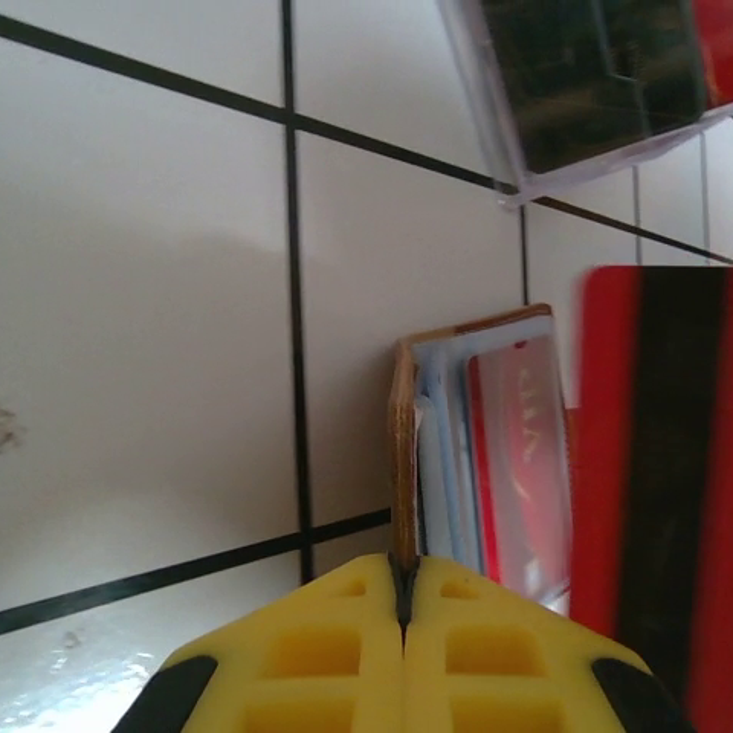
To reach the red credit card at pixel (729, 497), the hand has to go right.
